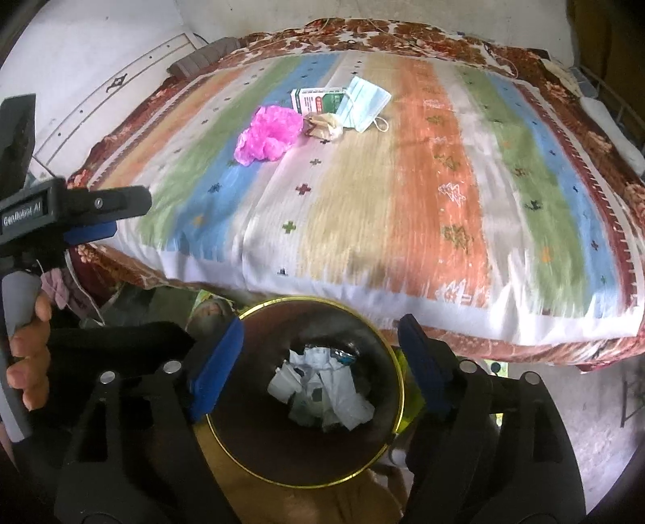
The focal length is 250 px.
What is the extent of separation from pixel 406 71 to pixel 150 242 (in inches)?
29.35

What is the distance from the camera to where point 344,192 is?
0.992 feet

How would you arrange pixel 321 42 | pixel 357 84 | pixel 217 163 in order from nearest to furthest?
pixel 357 84
pixel 217 163
pixel 321 42

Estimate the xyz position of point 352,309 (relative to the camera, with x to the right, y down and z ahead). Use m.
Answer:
(0.038, 0.064, 0.286)

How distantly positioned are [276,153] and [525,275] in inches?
15.05

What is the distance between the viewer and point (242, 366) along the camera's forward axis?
1.146ft

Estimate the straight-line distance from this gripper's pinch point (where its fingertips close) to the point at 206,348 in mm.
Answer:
63

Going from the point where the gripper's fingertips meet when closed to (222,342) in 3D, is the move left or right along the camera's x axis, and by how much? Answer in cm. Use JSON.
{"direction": "left", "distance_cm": 4.2}

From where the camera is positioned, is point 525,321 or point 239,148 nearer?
point 525,321

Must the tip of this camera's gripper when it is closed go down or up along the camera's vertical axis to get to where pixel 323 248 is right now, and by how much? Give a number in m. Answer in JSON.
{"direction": "up", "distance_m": 0.043}

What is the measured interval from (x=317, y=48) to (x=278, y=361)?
1053mm

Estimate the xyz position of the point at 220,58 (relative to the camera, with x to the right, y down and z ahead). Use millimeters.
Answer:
(-504, -992, 880)

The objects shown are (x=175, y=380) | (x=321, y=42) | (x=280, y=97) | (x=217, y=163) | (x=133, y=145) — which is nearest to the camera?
(x=175, y=380)

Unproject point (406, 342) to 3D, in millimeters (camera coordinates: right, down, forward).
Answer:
(40, 41, 106)

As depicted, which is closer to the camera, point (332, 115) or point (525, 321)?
point (525, 321)

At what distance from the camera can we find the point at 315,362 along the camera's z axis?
0.442 metres

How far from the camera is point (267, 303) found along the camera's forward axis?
1.008 feet

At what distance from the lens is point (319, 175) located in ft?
1.064

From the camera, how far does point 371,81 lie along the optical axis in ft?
1.611

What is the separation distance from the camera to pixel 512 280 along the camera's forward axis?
0.223m

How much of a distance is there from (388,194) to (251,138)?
0.710 ft

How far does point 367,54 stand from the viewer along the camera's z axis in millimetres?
630

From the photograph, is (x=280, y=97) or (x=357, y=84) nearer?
(x=357, y=84)

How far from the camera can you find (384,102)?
332 mm

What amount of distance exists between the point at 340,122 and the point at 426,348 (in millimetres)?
352

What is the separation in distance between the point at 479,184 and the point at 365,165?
168mm

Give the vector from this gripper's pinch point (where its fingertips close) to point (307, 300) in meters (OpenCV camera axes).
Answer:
(-0.016, 0.018, 0.169)
